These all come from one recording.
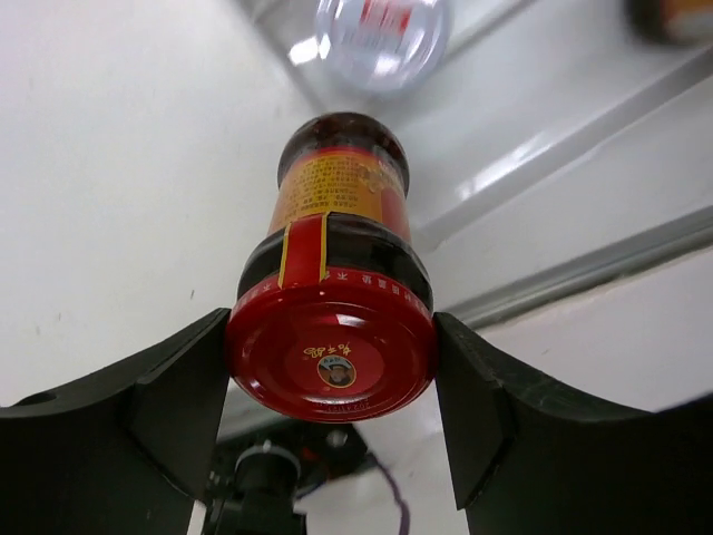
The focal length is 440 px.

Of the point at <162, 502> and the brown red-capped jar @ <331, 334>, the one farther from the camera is the brown red-capped jar @ <331, 334>.
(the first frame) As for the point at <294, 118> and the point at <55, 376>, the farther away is the point at <55, 376>.
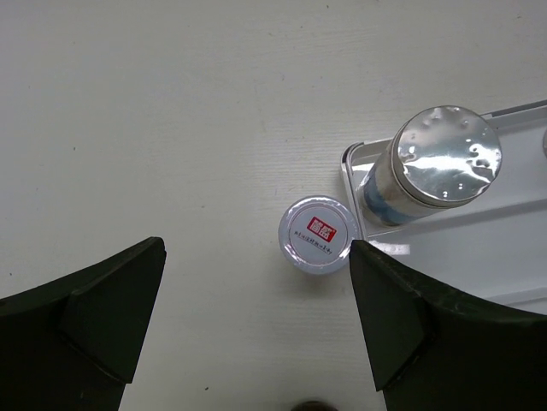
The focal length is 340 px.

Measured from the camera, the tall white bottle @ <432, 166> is seven inches away.
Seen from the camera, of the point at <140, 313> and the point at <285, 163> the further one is the point at <285, 163>.
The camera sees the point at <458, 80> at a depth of fourteen inches.
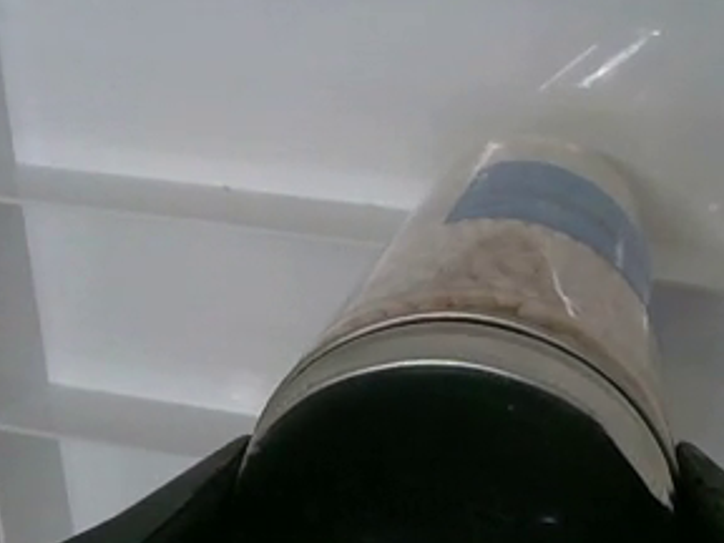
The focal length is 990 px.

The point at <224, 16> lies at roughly twelve inches from the camera.
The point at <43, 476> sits fifteen inches from the camera.
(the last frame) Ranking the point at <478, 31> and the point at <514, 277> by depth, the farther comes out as the point at <478, 31>.
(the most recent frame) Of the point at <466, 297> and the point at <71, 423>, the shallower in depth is the point at <466, 297>.
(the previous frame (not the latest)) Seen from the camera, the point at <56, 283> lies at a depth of four inches.
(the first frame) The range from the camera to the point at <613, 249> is fourteen inches.
